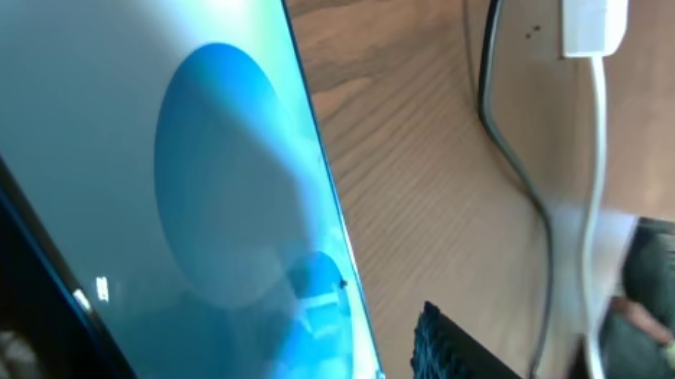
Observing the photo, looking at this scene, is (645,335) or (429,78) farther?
(645,335)

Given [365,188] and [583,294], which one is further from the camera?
[583,294]

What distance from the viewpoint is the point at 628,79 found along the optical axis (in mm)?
508

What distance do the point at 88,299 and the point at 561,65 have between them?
305 mm

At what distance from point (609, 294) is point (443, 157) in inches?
21.76

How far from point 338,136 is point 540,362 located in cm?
32.1

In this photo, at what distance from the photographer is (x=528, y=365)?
0.346m

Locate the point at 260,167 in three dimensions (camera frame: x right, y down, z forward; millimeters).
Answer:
(-17, -5, 100)

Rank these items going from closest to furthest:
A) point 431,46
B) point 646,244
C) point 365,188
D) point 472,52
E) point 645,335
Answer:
point 365,188 → point 431,46 → point 472,52 → point 645,335 → point 646,244

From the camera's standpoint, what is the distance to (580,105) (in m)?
0.355

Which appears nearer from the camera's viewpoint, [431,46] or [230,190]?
[230,190]

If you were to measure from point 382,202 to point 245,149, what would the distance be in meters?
0.070

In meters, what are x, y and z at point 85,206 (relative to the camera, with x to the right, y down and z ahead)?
(-0.039, 0.003, 0.070)

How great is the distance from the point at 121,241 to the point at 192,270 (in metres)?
0.016

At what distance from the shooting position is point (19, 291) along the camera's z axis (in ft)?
0.234

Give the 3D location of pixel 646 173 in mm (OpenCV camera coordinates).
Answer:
(459, -25, 735)

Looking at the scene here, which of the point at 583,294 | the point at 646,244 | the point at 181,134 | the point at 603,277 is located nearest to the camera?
the point at 181,134

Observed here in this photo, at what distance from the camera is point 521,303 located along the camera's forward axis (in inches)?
12.07

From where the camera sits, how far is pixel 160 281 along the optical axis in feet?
0.268

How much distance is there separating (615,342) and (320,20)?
1819 millimetres

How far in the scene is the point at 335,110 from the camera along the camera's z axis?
129 millimetres

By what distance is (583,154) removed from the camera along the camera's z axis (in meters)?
0.386

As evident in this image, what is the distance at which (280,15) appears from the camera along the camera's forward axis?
0.339ft
